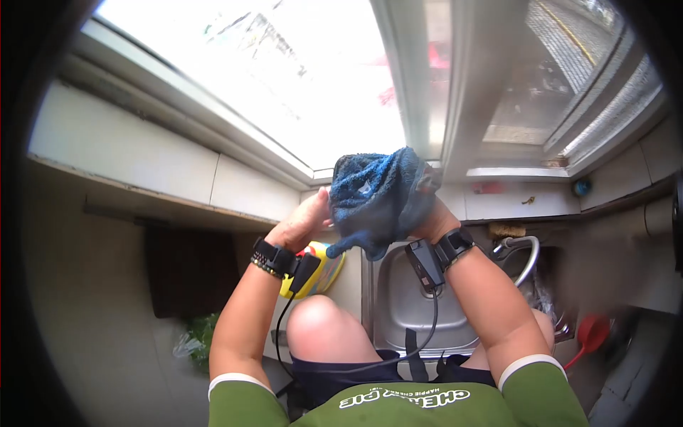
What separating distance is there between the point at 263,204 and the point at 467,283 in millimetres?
452

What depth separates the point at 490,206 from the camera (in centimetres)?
47.4

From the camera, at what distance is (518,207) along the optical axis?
45.0 centimetres

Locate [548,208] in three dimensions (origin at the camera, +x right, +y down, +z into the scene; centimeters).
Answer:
(53.0, -3.7, 42.8)

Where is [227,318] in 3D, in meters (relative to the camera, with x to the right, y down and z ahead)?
(-0.181, 0.134, 0.247)

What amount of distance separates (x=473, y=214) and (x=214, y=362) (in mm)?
603

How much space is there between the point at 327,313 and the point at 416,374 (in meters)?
0.21

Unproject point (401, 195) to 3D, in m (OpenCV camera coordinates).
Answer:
(0.061, -0.036, 0.287)

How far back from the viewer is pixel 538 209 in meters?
0.44

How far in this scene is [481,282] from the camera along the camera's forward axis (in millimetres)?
242

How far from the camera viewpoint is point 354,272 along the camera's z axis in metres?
0.65

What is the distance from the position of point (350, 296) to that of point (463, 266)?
436 mm

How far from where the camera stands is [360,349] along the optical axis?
1.093 ft

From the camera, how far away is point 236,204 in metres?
0.43

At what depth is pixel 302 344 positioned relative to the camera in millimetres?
299

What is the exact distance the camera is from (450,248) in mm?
276
